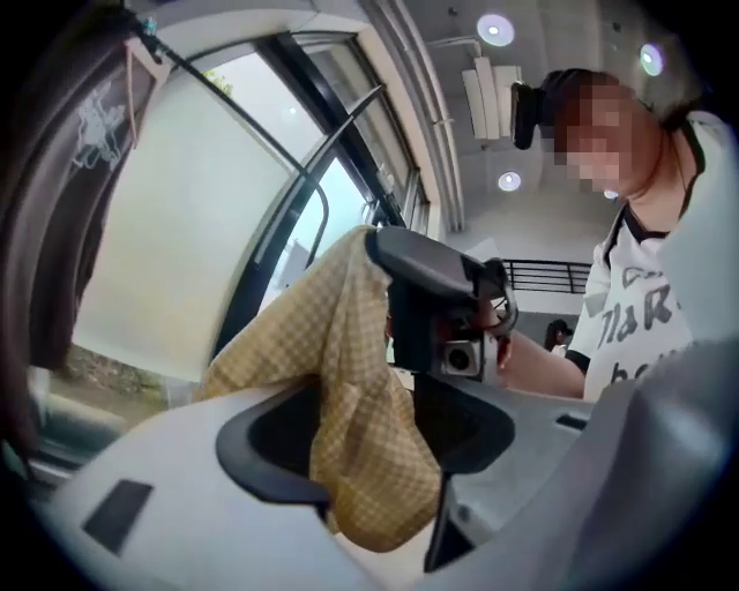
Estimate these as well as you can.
Operator: Need depth of point (x=424, y=148) from the camera. Reply in plain English.
Robot: The camera sees point (x=424, y=148) at a depth of 8.5 feet.
Operator: Need depth of point (x=327, y=159) from the camera. Reply in plain English.
Robot: The camera sees point (x=327, y=159) at a depth of 3.6 feet.
Operator: Need depth of point (x=523, y=314) from the camera. Reply in plain English.
Robot: The camera sees point (x=523, y=314) at a depth of 9.9 feet.
Operator: Need depth of point (x=411, y=148) from the camera. Reply in plain English.
Robot: The camera sees point (x=411, y=148) at a depth of 8.7 feet.
Operator: Need depth of point (x=402, y=180) from the camera. Reply in plain English.
Robot: The camera sees point (x=402, y=180) at a depth of 8.8 feet.
Operator: Need depth of point (x=316, y=218) from the camera. Reply in plain English.
Robot: The camera sees point (x=316, y=218) at a depth of 3.7 feet.
Operator: Estimate depth: point (x=423, y=140). Reply in plain English.
Robot: From where the picture was taken, point (x=423, y=140) is about 8.0 feet away.
Operator: Tell me the distance between point (x=523, y=314) and point (x=402, y=180). Reply in plain English.
Robot: From point (x=523, y=314) to point (x=402, y=180) it is 12.3 feet.
